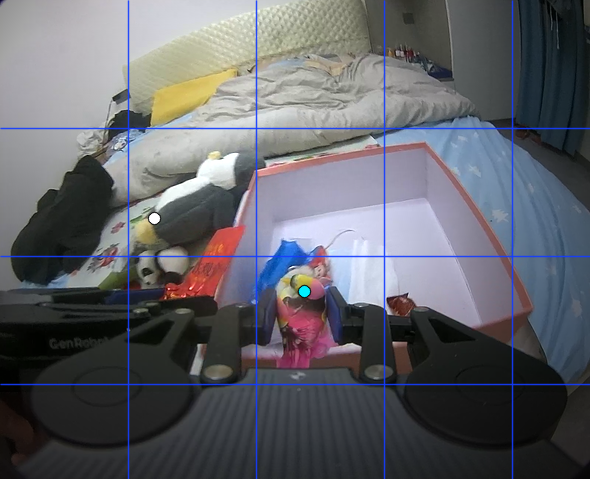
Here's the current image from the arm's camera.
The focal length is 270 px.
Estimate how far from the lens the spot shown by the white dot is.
Depth: 452 mm.
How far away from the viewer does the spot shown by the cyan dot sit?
Roughly 134 mm.
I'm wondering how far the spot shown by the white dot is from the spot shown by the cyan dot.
That's roughly 418 mm.
